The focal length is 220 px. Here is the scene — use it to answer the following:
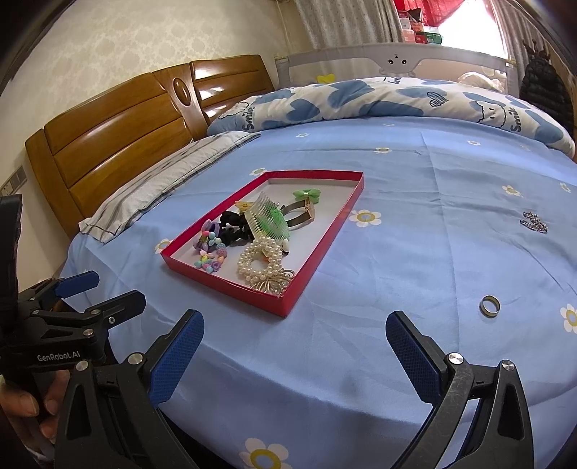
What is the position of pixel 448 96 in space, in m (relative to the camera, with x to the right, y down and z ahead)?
(0.649, -0.633, 0.593)

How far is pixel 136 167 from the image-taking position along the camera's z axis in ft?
2.608

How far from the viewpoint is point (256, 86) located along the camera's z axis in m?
1.368

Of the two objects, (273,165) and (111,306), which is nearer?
(111,306)

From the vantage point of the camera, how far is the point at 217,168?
66.6cm

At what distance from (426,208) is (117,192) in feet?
3.213

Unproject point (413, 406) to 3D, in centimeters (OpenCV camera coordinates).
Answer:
(8.2, 10.8, 10.5)

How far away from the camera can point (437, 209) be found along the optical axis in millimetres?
276

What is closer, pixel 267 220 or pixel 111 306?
pixel 111 306

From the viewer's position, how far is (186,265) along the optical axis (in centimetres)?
24.2

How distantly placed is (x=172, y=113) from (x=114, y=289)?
1048mm

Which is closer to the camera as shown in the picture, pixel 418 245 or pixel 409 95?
pixel 418 245

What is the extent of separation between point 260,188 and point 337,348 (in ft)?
1.201

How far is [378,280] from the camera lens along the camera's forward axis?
0.680 ft

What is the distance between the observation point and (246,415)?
0.129 meters

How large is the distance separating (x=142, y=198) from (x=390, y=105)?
963 mm

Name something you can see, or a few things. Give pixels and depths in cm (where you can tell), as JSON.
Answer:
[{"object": "comb", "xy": [271, 220], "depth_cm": 28.7}, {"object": "red shallow box", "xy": [231, 289], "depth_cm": 21.1}, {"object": "metal ring", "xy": [489, 306]}, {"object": "pearl hair tie", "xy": [261, 260]}, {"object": "green bow clip", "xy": [307, 195], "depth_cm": 35.3}, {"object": "sparkly brooch", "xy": [534, 222]}]

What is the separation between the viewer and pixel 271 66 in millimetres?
1412
